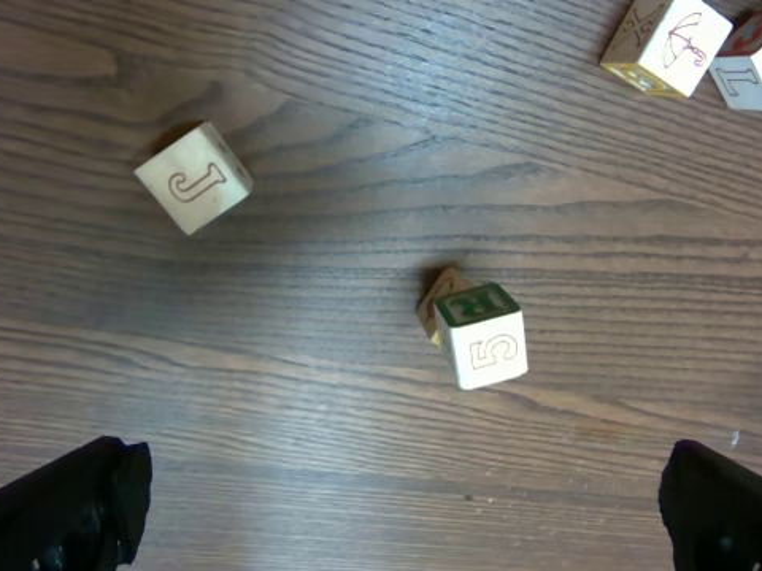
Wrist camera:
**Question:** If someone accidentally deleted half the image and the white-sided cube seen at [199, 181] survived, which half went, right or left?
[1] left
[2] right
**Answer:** 2

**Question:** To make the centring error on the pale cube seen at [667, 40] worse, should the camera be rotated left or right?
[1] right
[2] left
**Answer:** 2

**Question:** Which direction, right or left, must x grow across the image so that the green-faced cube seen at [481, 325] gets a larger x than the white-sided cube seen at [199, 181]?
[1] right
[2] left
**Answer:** 1

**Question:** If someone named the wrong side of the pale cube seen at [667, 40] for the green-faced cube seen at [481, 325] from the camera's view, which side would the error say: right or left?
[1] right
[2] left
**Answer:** 1

